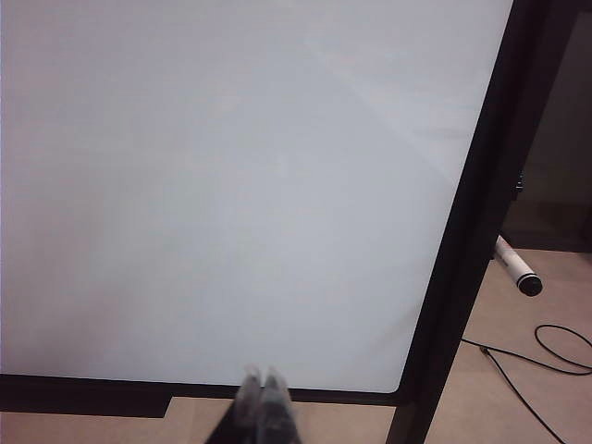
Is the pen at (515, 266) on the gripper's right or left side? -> Right
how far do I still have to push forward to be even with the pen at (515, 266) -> 185 mm
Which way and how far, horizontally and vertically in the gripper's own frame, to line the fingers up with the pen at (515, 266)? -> 161 mm to the right; 107 mm down
